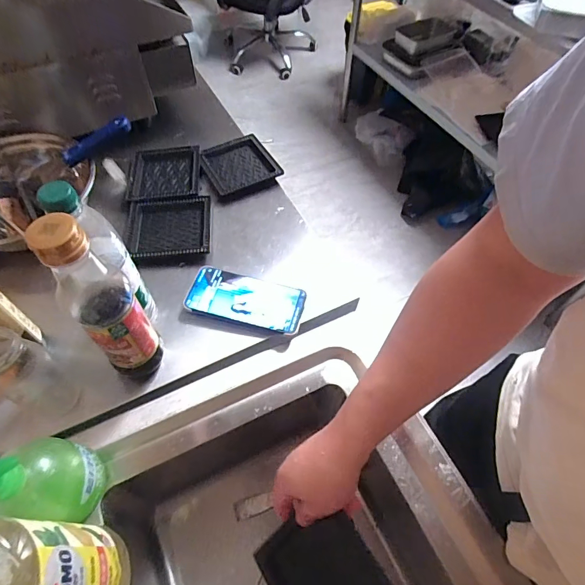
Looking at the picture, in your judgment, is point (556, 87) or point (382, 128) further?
point (382, 128)

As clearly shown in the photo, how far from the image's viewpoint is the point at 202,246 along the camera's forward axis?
25.18 inches

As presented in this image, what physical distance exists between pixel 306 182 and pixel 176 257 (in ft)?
5.325

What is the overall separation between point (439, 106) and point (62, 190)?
1741 millimetres

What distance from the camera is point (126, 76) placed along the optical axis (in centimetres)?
75.8

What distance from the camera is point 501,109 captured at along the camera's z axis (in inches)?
67.46

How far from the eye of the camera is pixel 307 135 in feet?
7.891

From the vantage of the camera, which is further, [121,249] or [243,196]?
[243,196]

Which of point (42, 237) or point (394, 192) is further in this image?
point (394, 192)

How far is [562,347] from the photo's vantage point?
321 mm

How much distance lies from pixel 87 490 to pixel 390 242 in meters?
1.660

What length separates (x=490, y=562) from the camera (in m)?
0.425

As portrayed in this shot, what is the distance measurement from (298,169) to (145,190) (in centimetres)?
159.4

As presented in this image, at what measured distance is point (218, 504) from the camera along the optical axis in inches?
25.36

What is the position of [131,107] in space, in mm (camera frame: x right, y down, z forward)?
(-327, -376, 808)

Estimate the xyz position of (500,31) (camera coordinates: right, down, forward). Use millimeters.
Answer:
(1013, -1273, 1933)

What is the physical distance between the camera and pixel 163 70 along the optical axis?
2.595ft

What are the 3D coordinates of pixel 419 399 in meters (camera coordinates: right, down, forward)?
(0.119, 0.100, 0.371)

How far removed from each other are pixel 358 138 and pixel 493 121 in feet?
2.504

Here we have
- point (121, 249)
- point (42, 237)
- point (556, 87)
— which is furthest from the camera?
point (121, 249)

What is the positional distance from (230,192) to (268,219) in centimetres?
9.7

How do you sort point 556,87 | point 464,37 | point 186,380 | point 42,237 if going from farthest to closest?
point 464,37
point 186,380
point 42,237
point 556,87

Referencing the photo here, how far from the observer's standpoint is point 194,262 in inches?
25.01
